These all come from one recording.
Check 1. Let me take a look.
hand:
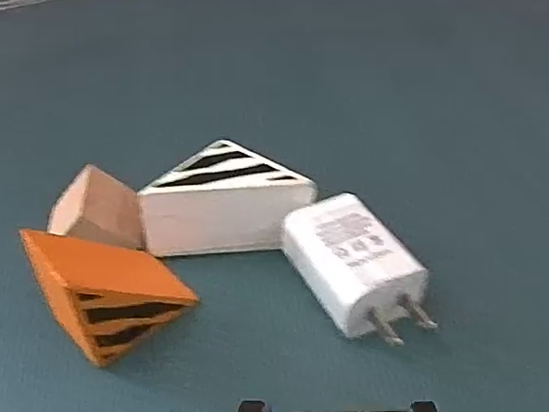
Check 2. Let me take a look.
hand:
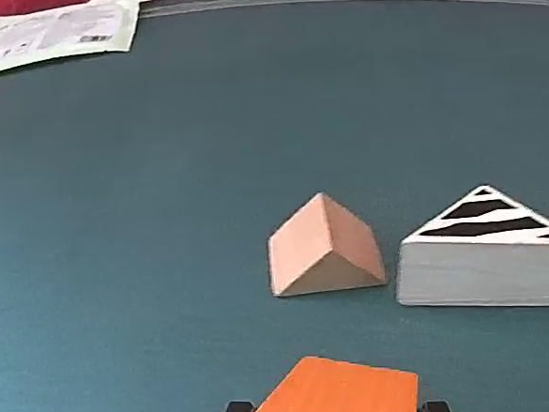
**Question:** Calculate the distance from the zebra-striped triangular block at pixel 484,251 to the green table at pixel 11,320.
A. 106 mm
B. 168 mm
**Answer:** B.

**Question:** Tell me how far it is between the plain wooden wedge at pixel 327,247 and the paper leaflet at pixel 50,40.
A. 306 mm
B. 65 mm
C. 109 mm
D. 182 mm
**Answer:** A.

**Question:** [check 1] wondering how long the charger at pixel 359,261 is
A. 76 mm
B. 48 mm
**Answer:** B.

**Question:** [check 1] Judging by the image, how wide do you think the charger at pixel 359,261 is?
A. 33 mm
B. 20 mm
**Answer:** A.

